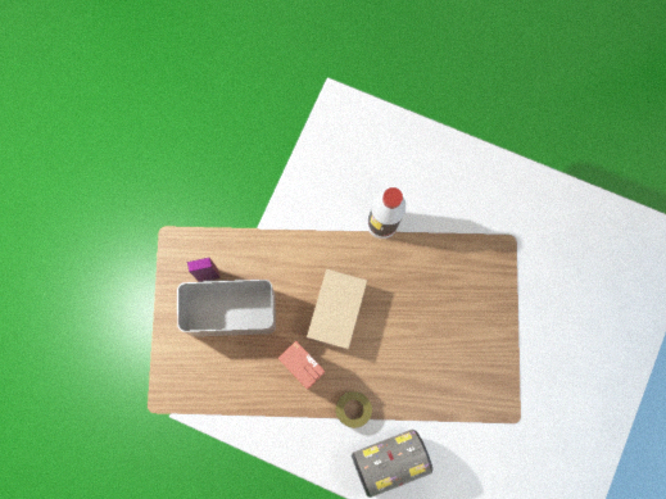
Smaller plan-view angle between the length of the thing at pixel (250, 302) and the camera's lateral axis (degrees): 3°
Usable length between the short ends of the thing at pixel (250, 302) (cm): 15cm
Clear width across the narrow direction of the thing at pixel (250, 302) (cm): 7cm
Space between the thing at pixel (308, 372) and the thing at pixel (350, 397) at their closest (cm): 5cm
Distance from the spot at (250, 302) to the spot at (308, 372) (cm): 18cm
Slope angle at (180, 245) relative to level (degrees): 0°
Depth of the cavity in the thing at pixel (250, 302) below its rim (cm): 8cm
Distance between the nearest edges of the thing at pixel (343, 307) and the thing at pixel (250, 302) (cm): 6cm
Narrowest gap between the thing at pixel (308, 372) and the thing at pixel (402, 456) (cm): 12cm
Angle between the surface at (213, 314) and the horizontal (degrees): 0°
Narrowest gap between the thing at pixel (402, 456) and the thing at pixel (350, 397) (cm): 3cm
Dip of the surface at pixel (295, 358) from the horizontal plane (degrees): 0°
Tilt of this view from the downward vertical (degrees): 13°
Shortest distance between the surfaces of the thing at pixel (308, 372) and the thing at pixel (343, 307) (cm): 2cm
